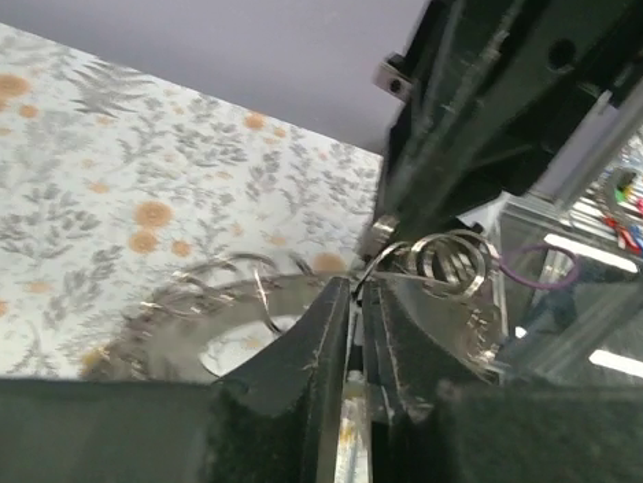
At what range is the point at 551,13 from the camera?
0.479 feet

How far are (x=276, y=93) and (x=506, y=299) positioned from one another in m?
0.446

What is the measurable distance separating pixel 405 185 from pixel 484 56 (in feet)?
0.149

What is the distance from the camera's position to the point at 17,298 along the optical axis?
49.8 cm

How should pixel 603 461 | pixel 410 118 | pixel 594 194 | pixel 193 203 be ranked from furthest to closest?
pixel 594 194 → pixel 193 203 → pixel 410 118 → pixel 603 461

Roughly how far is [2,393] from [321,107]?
0.801 meters

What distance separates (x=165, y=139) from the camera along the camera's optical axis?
0.684 meters

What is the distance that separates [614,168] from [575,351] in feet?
1.538

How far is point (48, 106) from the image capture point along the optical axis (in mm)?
667

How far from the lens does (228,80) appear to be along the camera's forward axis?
2.627ft

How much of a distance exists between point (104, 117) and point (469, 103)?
2.055 feet

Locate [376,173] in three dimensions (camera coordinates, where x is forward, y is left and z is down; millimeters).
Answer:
(752, -79, -97)

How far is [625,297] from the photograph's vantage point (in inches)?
28.77

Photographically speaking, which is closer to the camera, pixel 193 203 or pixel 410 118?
pixel 410 118

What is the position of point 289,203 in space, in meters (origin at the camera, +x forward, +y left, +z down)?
(0.667, 0.038, -0.047)

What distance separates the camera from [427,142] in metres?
0.152

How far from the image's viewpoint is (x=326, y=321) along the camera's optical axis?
10.6 cm

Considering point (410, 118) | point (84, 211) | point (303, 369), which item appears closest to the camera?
point (303, 369)

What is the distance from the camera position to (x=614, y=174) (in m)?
0.904

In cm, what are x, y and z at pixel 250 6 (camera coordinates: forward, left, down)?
(71.8, 9.6, -31.9)

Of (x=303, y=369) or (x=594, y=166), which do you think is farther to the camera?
(x=594, y=166)
